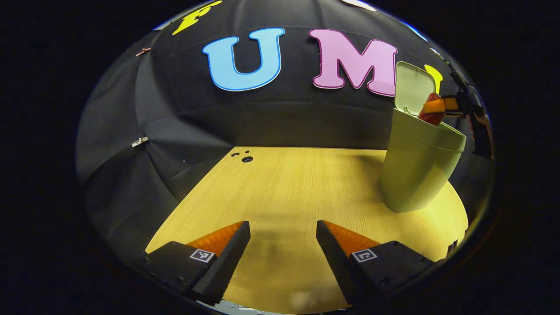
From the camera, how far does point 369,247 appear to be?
0.251ft

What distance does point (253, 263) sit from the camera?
0.22 metres

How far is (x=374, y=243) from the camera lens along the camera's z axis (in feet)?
0.27

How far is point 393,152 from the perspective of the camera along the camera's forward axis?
1.000 feet

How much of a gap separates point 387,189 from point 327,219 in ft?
0.72

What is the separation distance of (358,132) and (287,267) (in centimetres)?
60.6

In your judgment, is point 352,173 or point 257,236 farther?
point 352,173

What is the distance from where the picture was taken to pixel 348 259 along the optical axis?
6.9 cm

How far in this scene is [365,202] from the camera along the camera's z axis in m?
0.35

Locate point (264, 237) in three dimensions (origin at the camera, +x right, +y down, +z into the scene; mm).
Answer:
(-40, 205, 286)

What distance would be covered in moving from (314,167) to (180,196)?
2.504 ft

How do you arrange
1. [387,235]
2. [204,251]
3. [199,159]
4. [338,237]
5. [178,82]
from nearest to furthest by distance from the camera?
[204,251] < [338,237] < [387,235] < [178,82] < [199,159]

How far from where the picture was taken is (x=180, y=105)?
514 millimetres

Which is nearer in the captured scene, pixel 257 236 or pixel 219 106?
pixel 257 236

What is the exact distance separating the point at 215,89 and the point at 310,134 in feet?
1.54

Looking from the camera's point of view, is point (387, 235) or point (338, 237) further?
point (387, 235)

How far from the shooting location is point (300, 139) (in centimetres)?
62.0

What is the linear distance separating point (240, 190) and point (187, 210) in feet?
0.67

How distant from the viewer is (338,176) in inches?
18.81

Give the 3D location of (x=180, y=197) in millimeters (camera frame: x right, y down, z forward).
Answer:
(-596, 243, 652)

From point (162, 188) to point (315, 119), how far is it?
2.826ft

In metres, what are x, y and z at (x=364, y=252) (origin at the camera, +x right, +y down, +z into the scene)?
(0.061, 0.075, 0.068)

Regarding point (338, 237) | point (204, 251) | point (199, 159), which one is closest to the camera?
point (204, 251)
